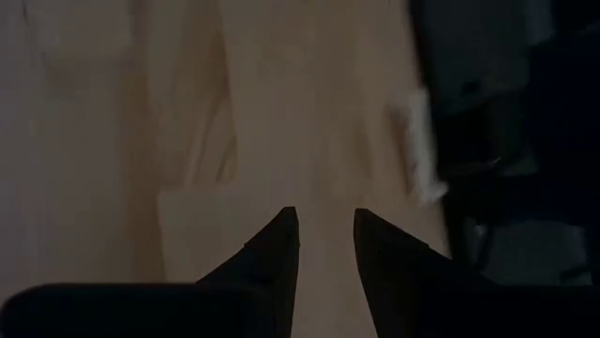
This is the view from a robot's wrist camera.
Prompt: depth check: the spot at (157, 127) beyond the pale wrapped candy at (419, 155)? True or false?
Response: False

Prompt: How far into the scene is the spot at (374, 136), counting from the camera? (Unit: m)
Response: Around 0.218 meters

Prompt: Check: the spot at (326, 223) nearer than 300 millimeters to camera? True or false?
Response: True

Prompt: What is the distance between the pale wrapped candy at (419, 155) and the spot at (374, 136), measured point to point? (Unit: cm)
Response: Around 3.4 centimeters

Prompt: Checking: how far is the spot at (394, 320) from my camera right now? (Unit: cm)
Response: Around 7.3 centimeters

